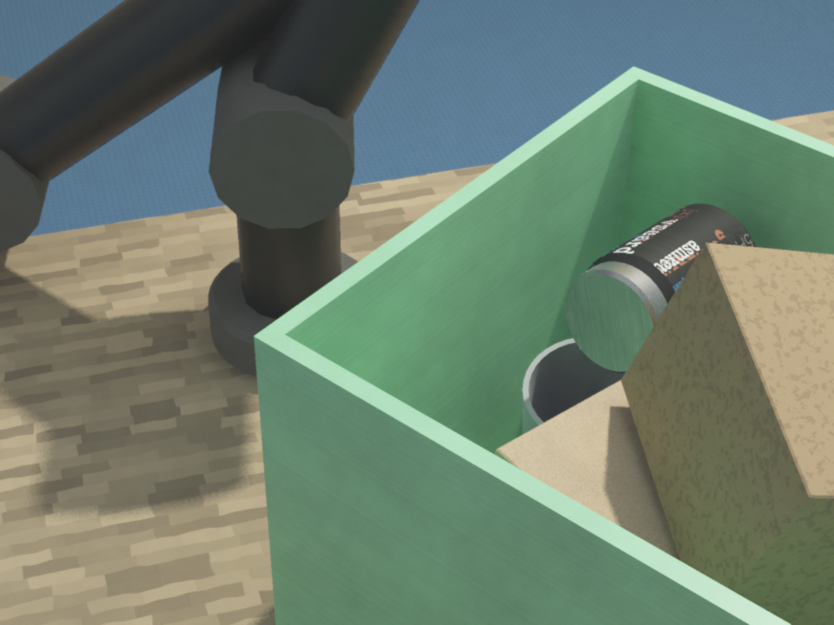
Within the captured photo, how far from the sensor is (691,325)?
64.8 centimetres

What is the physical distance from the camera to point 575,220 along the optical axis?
83.7 centimetres

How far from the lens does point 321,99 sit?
84.9 cm

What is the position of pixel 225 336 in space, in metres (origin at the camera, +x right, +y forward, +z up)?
(-0.121, 0.952, -0.015)

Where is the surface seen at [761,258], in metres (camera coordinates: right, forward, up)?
(0.147, 0.644, 0.023)

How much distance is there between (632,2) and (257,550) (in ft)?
6.594

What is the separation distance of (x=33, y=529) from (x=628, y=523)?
1.223 ft

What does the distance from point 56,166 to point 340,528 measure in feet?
1.261

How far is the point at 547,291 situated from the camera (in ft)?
2.779

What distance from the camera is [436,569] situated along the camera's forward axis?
25.72 inches

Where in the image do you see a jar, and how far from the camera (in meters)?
(642, 282), 0.733 meters

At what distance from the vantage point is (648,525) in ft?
2.161

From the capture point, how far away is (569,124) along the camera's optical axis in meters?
0.789

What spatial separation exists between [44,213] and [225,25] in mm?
1383

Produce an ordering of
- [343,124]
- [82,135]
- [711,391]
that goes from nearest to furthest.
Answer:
[711,391], [343,124], [82,135]

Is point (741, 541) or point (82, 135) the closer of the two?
point (741, 541)

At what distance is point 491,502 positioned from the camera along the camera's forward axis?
602 mm

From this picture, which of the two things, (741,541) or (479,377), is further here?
(479,377)
